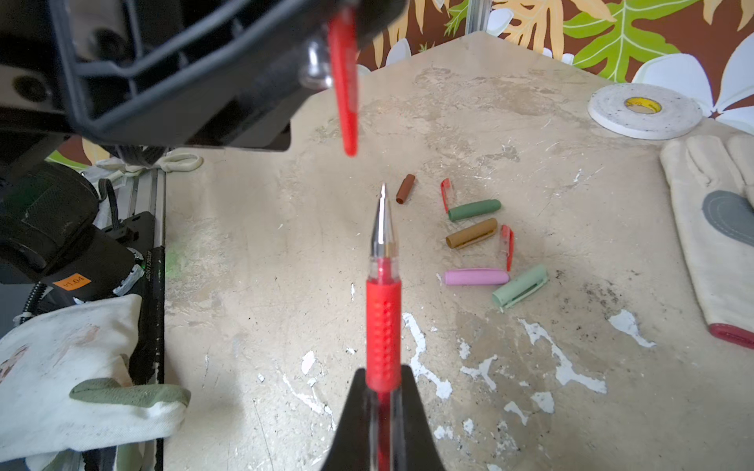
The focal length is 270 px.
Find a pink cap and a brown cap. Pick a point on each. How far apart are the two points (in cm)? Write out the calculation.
Pink cap: at (467, 275), depth ~ 25.3 cm
Brown cap: at (407, 185), depth ~ 33.5 cm
Gap in the image plane ~ 10.6 cm
Depth gap = 33.5 - 25.3 = 8.2 cm
Total distance = sqrt(gap in the image plane**2 + depth gap**2) = sqrt(10.6**2 + 8.2**2) = 13.4 cm
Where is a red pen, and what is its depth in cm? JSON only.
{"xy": [383, 282], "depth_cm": 7.1}
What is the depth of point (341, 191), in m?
0.357
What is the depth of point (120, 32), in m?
0.065
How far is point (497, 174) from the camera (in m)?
0.338
